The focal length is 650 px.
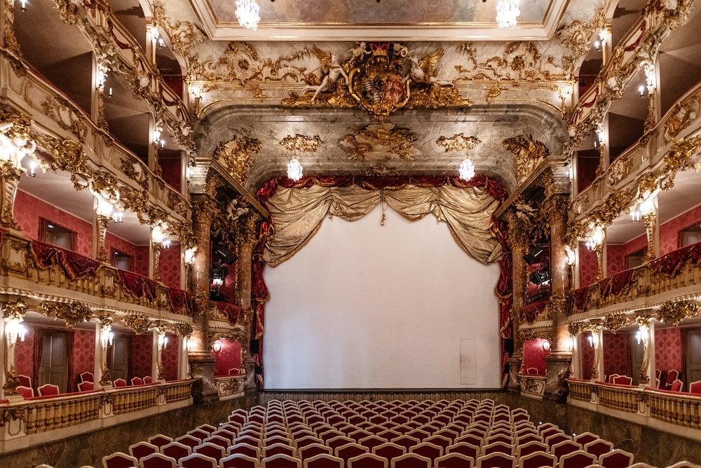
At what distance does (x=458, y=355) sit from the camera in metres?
22.7

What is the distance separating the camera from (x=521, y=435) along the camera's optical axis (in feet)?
32.8

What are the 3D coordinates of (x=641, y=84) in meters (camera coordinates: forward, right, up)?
(13.19, 5.92, 3.04)

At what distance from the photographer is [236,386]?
19812 millimetres

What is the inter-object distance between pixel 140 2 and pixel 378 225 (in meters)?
11.9

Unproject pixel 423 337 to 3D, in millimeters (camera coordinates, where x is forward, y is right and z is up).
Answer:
(22828, 2560, -3661)

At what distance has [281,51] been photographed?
56.1ft

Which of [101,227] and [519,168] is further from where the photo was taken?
[519,168]

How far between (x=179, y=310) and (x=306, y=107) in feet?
21.2

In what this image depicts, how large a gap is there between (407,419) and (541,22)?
1013cm

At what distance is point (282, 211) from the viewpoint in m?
23.6

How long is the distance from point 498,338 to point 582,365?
535 cm

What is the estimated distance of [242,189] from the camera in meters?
20.3

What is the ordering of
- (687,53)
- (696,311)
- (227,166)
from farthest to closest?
1. (227,166)
2. (687,53)
3. (696,311)

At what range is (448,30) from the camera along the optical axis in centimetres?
1631

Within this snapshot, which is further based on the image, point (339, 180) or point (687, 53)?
point (339, 180)

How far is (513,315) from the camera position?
22.1 metres

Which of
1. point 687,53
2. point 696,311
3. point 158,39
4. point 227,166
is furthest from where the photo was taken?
point 227,166

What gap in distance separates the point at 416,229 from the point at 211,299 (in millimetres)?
8186

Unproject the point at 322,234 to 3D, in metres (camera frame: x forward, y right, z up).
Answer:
(23.67, -1.01, 0.00)

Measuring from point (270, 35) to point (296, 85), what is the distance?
166cm

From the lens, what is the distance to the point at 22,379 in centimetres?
1477

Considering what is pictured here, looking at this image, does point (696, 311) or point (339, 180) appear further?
point (339, 180)
